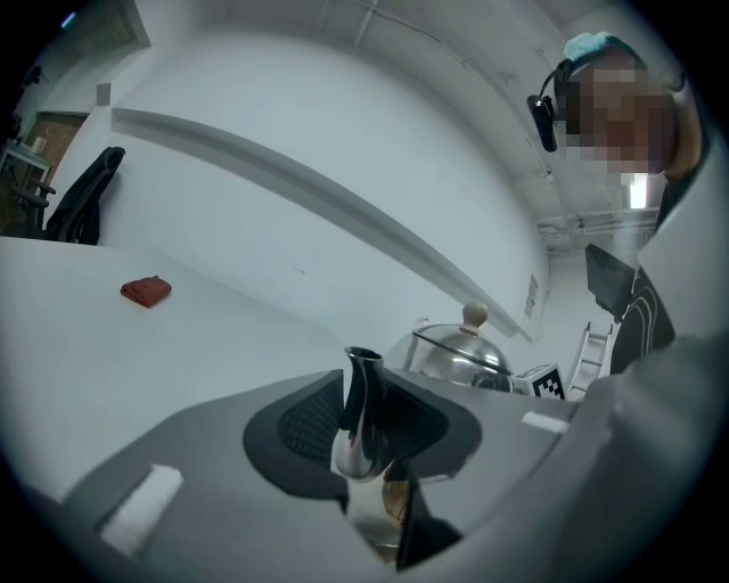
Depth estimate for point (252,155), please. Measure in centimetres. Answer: Depth: 71.2 centimetres.
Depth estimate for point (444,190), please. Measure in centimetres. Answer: 106.5 centimetres or so.
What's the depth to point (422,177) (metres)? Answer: Looks like 0.986 metres.
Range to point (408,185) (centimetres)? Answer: 95.0 centimetres, roughly.
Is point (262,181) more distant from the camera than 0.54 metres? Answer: yes
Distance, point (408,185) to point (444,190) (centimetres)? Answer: They're about 33.1 centimetres apart.
